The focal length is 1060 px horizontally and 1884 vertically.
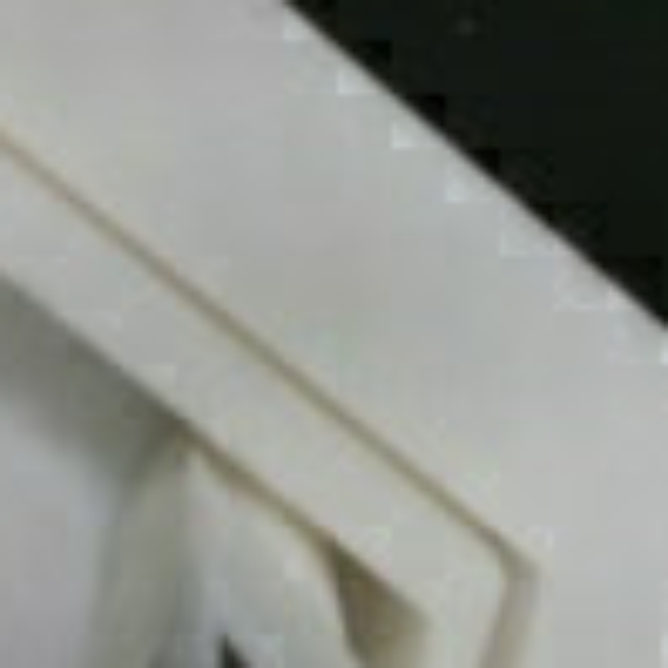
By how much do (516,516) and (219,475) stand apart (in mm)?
34

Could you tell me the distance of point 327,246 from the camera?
118 mm

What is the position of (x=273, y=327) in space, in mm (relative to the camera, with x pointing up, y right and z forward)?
(0, -7, 118)

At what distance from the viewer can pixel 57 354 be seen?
0.140m

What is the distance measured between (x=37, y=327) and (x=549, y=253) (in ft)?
0.218

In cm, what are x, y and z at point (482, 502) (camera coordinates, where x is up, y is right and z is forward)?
(-1.1, 1.7, 12.3)

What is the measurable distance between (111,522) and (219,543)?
0.132 ft

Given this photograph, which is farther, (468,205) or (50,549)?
(50,549)

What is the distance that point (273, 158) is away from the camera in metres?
0.116

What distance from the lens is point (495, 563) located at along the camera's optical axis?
4.92 inches

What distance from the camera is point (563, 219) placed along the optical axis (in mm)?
150

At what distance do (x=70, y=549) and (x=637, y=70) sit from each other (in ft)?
0.281

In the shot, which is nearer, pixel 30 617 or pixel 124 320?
pixel 124 320

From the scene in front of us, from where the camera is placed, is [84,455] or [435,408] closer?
[435,408]

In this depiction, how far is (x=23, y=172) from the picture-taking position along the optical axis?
0.372ft

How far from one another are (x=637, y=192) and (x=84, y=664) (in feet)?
0.276

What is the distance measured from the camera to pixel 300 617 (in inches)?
4.54

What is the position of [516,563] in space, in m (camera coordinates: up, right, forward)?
(-0.015, 0.022, 0.127)

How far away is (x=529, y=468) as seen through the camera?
0.123 meters

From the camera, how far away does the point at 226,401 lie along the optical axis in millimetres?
118
